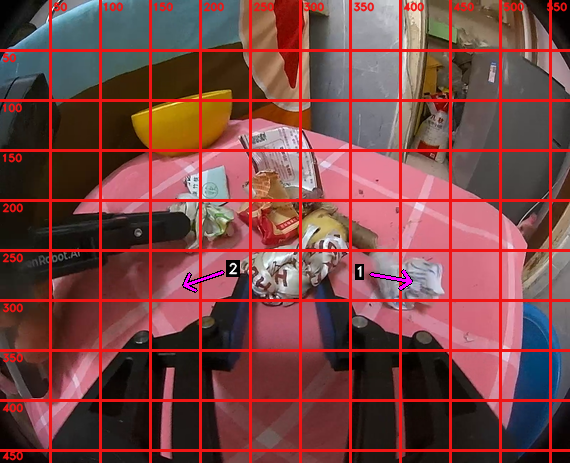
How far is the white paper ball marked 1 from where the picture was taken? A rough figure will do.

10cm from the camera.

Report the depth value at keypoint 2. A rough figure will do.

Close to 12cm.

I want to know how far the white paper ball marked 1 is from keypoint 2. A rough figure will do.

roughly 13cm

